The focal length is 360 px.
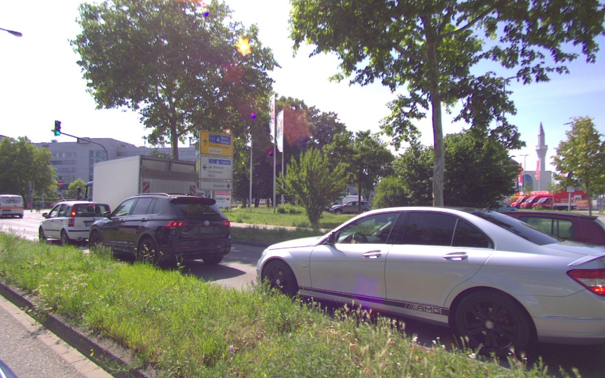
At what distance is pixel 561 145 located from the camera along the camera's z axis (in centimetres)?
2203

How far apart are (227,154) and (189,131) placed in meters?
3.28

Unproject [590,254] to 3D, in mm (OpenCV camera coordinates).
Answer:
(2438, 542, 3181)

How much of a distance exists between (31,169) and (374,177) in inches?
3175

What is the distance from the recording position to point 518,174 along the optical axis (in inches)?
702

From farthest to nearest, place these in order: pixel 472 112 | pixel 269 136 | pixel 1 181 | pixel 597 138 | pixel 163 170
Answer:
1. pixel 1 181
2. pixel 597 138
3. pixel 269 136
4. pixel 163 170
5. pixel 472 112

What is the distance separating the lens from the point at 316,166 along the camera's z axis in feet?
74.6

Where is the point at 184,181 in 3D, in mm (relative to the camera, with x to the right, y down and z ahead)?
(-4825, -319, 14570)

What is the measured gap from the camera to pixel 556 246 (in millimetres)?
3293

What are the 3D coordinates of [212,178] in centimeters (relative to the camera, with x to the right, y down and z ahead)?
(-455, -50, 1809)

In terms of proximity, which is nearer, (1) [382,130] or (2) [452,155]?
(1) [382,130]

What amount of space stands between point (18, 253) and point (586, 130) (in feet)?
86.9

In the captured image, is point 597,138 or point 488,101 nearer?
point 488,101

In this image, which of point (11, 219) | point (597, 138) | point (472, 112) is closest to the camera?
point (472, 112)

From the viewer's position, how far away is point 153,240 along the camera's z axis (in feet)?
24.0

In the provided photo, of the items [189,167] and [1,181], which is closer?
[189,167]

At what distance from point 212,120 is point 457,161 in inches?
548

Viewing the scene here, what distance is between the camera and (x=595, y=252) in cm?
318

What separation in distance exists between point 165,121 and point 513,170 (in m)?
18.8

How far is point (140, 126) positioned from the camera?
1996cm

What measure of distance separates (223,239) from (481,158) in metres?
13.9

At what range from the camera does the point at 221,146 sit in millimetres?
18494

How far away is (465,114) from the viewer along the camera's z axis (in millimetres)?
13636
